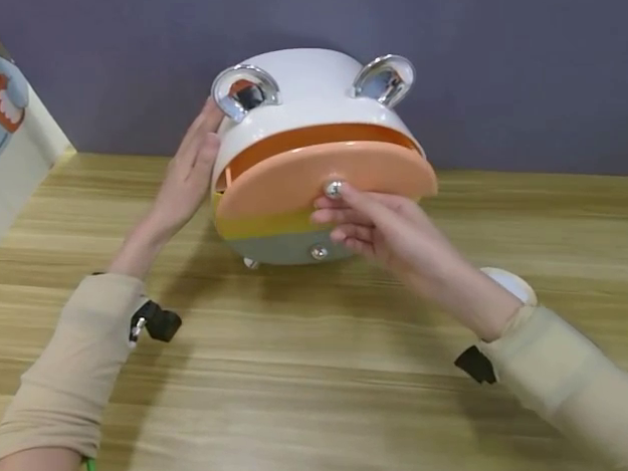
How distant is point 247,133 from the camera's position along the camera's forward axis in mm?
444

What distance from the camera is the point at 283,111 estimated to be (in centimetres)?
43.9

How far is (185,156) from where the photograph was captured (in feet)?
1.531

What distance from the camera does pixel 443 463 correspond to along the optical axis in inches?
18.45

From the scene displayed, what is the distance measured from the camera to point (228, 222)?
45.8 cm

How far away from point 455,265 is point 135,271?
28.2cm

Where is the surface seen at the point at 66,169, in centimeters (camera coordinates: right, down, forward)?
(-39.1, -11.5, 71.0)

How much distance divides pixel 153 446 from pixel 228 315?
163 mm

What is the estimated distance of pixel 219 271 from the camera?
1.992ft

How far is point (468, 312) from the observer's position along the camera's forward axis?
37.7 centimetres

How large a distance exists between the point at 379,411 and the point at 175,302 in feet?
0.867

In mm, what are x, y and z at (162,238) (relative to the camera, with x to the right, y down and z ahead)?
(-150, 3, 458)

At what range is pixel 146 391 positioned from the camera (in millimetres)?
498

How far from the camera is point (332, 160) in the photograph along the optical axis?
0.415 metres

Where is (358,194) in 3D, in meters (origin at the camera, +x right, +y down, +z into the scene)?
(0.037, -0.039, 0.396)

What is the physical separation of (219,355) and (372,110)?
1.100 ft

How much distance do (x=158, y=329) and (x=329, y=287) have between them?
0.715 ft
